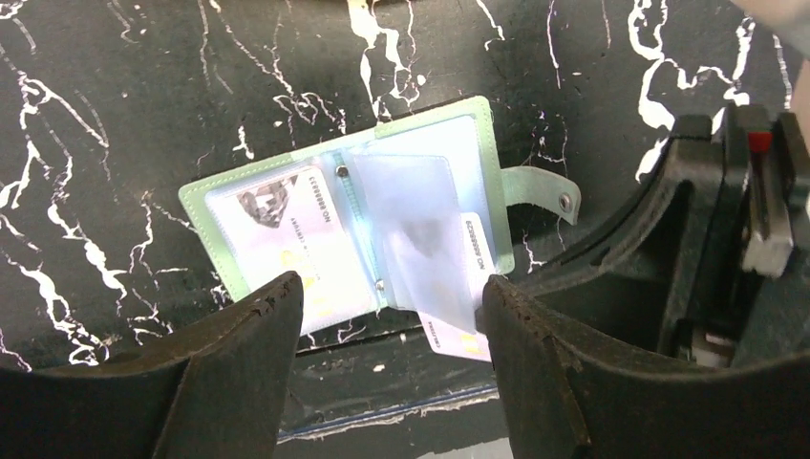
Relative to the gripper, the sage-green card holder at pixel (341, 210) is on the left.
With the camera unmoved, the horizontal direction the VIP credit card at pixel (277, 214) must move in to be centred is right.
